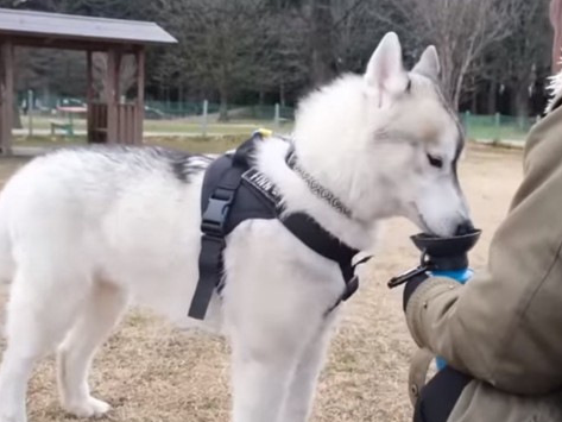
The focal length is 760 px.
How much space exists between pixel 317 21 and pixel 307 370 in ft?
113

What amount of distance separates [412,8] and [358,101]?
27.8 metres

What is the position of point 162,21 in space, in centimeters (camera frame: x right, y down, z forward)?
(-534, -849, 3429)

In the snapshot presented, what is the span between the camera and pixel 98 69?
30247 mm

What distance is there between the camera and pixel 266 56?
35.1 m

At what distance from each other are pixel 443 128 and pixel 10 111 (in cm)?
1417

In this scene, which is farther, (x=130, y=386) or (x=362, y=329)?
(x=362, y=329)

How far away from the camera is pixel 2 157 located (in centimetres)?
1454

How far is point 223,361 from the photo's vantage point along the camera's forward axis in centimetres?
386

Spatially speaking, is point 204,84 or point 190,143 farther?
point 204,84

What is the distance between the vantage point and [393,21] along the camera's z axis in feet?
110

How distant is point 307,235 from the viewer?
2.39m

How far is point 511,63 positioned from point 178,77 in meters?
15.5

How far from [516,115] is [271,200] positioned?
118 feet

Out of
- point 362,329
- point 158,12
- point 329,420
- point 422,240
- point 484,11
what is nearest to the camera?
point 422,240

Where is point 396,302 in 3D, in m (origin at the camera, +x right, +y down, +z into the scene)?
(0.76, 0.61, 5.06)

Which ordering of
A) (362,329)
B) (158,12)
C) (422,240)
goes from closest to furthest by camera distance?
(422,240), (362,329), (158,12)

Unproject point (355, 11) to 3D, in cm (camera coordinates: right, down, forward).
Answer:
(341, -911, 3481)

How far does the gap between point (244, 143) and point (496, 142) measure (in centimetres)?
2314

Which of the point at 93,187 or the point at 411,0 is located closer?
the point at 93,187

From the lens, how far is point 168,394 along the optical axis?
3.45 meters

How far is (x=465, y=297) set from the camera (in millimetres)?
1319

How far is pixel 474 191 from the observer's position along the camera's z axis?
38.3ft
